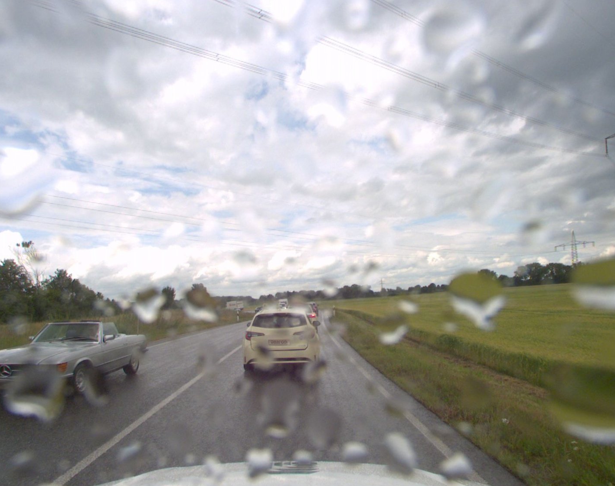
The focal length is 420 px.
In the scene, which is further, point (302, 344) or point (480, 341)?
point (480, 341)

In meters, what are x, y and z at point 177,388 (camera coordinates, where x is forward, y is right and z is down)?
(7.52, -2.48, 2.71)

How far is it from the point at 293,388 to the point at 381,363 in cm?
361

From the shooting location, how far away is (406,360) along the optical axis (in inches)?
408

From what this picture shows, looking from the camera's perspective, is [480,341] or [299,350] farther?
[480,341]

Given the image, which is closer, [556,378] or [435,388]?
[435,388]

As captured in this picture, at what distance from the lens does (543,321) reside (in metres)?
25.9

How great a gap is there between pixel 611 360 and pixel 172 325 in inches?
913

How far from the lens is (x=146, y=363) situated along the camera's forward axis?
32.3 feet

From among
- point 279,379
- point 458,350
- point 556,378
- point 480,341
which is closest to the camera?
point 279,379

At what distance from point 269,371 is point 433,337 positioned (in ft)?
38.7

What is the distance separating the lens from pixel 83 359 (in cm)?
698

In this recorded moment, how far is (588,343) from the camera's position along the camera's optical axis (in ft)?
47.1

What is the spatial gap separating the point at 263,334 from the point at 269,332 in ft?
0.42

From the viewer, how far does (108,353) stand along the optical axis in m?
7.77

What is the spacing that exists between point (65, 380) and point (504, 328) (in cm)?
2035

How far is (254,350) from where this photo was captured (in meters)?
8.55

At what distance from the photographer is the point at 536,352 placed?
40.7 ft

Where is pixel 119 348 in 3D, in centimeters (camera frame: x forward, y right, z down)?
(830, -394, 217)

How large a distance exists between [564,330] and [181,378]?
17.6 meters

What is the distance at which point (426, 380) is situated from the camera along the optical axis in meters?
7.83

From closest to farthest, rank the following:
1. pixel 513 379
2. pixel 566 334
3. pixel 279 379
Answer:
1. pixel 279 379
2. pixel 513 379
3. pixel 566 334

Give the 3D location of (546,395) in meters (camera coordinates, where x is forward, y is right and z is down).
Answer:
(9.08, 5.10, 3.26)
